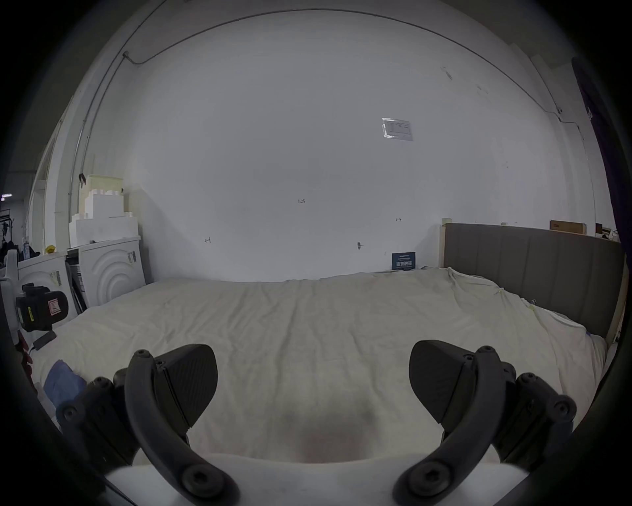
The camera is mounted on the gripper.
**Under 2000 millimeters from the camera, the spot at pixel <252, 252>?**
yes

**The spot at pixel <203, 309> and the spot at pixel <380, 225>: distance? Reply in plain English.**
The Euclidean distance from the spot at pixel <203, 309> to the spot at pixel <380, 225> measures 1058 millimeters.

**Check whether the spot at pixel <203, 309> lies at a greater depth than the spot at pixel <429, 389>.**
yes

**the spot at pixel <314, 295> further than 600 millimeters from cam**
yes

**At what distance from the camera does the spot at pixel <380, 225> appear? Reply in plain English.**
Relative to the camera, the spot at pixel <380, 225> sits at a depth of 1125 millimeters.

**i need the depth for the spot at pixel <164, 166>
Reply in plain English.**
The range from the camera to the spot at pixel <164, 166> is 1022 millimeters.

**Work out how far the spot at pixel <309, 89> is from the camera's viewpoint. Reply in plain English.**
The camera is separated from the spot at pixel <309, 89> by 966 millimeters.

